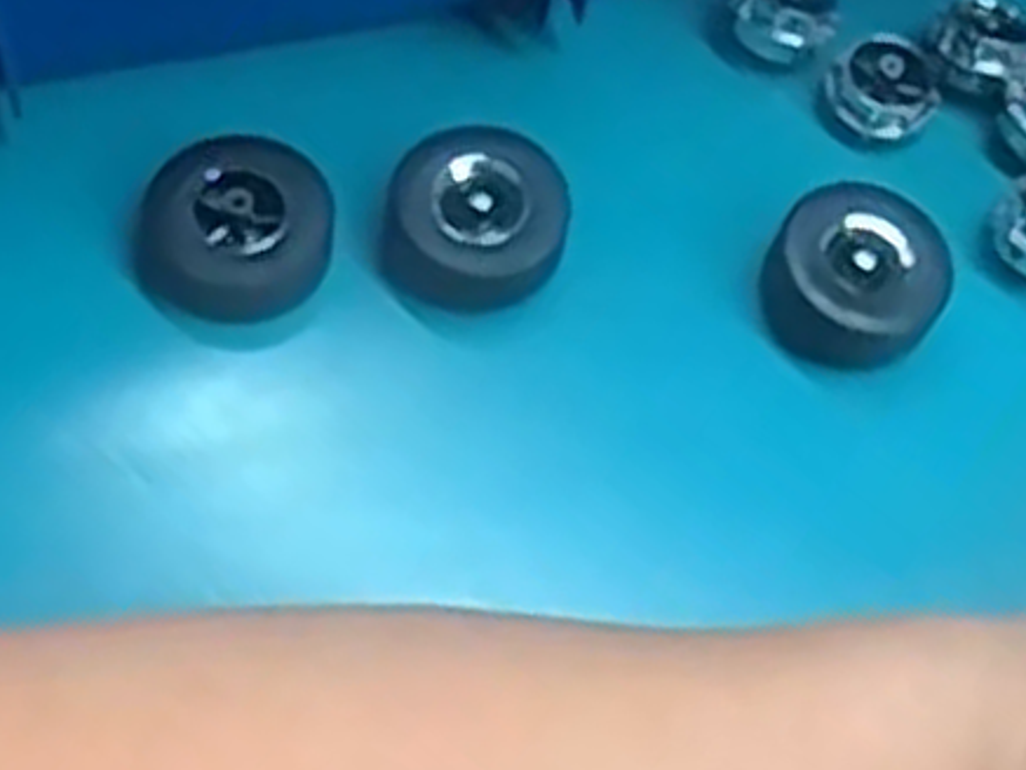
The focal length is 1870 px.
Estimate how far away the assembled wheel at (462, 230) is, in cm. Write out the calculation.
Edge pixels: (382, 219), (570, 218)
Real size ≈ 3.9 cm
Size in pixels = √((570 − 382)² + (219 − 218)²) = 188 px
Distance = focal length × real size ÷ size in pixels = 1870 × 3.9 ÷ 188 = 38.8 cm
